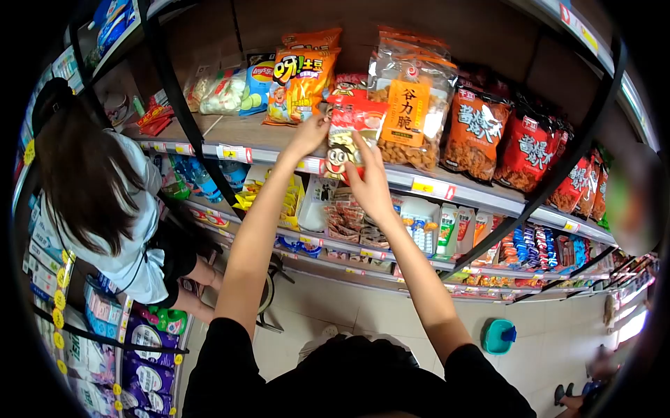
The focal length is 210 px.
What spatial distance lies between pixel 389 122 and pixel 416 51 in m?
0.212

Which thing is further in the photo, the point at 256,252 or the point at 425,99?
the point at 425,99

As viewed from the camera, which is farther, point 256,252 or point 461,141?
point 461,141

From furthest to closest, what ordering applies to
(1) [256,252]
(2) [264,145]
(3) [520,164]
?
(2) [264,145]
(3) [520,164]
(1) [256,252]

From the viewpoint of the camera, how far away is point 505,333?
1052mm

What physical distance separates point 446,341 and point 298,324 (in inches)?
48.19

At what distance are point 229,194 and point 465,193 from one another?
0.729m

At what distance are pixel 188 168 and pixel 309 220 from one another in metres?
0.609

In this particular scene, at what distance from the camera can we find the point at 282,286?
134.3 centimetres

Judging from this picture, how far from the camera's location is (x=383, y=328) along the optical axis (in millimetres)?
1204

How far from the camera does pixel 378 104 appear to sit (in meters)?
0.372

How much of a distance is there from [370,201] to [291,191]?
422 mm

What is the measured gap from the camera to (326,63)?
42.1cm

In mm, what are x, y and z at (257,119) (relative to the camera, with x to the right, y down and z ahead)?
(-237, -245, 542)

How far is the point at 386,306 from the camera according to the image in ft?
4.297

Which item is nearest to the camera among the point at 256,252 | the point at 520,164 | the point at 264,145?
the point at 256,252

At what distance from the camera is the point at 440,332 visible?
27.1 cm

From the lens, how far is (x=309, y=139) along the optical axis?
0.362m

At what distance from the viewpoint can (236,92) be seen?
0.516m

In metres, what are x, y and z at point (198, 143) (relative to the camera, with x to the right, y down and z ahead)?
(-0.402, -0.176, 0.491)

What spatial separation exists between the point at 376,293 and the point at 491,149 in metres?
1.254

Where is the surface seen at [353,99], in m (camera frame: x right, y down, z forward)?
(0.025, -0.206, 0.377)
